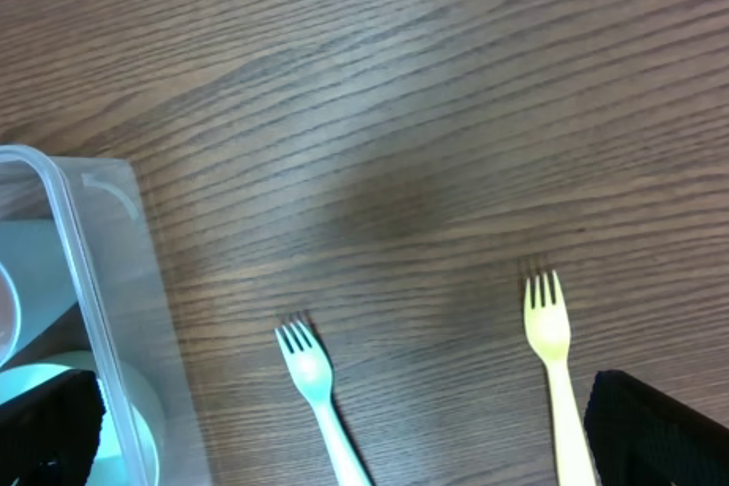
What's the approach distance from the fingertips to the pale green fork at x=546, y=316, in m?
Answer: 0.178 metres
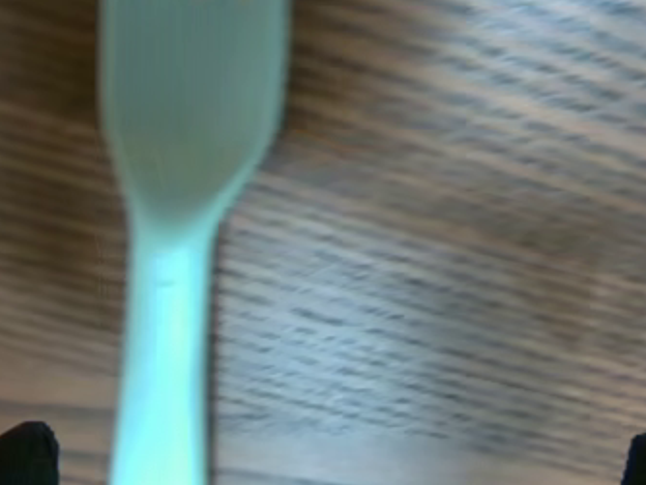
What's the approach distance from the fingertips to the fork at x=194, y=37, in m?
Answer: 0.018 metres
